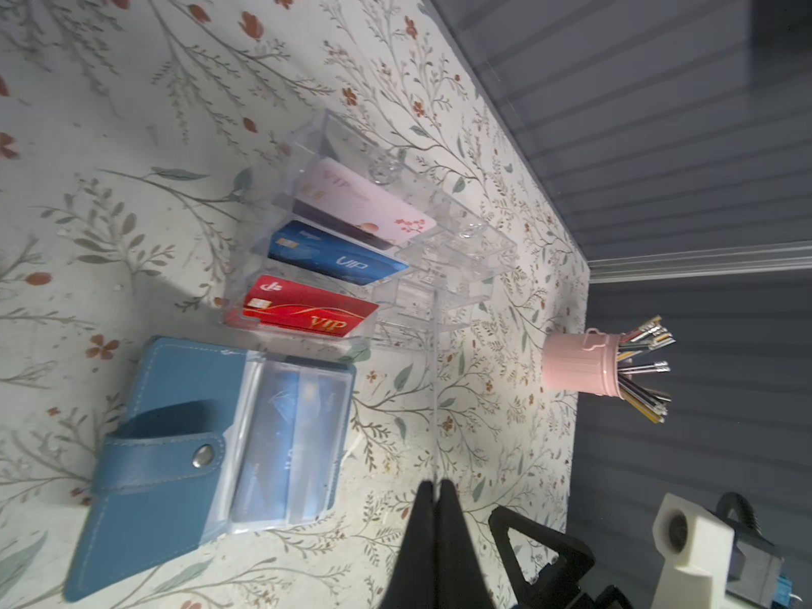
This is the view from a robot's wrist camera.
Query: Suppose the red VIP card at <309, 316> was the goal and the gripper had been traveling to the left as the camera sees it. Has it overshot or stopped short?
Options: stopped short | overshot
Result: stopped short
Query: If the gripper ignored the item closer to the image's bottom edge, which of the pink-white card at <368, 206> or the red VIP card at <309, 316> would it pick?
Options: the red VIP card | the pink-white card
Result: the pink-white card
Query: Compared with the red VIP card at <309, 316>, does the pink-white card at <368, 206> have more room between it and the photo's top edge?
Options: no | yes
Result: no
